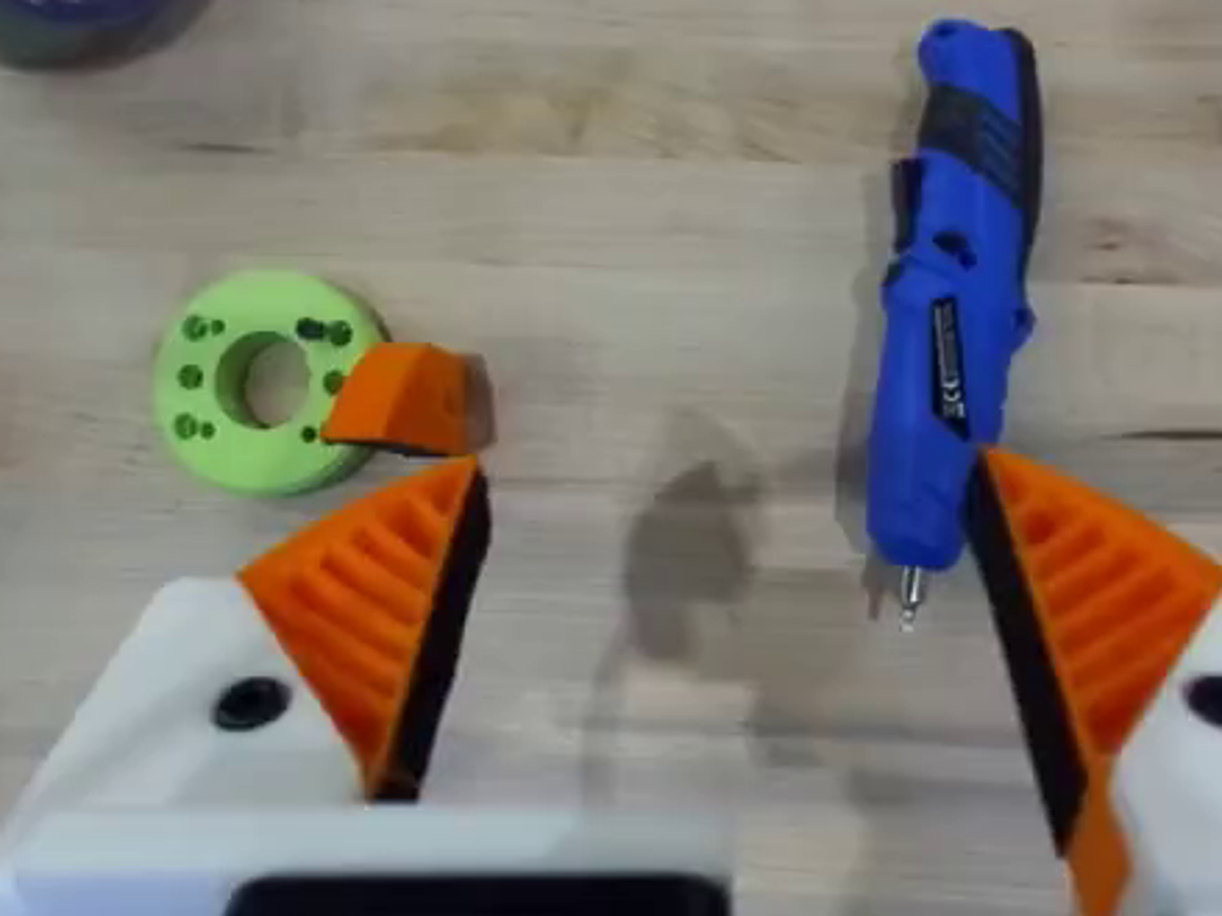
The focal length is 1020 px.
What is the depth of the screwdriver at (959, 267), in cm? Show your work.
Real size ~ 19.9 cm
Edge pixels: (934, 571), (980, 27)
Size in pixels = sqrt((980 - 934)**2 + (571 - 27)**2) = 546 px
Distance = focal length * real size / size in pixels = 1020 * 19.9 / 546 = 37.2 cm
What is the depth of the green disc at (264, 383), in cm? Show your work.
Real size ~ 8.7 cm
Edge pixels: (251, 494), (278, 270)
Size in pixels = sqrt((278 - 251)**2 + (494 - 270)**2) = 226 px
Distance = focal length * real size / size in pixels = 1020 * 8.7 / 226 = 39.3 cm
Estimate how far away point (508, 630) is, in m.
0.397
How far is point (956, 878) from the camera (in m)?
0.381
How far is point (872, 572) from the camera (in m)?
0.392
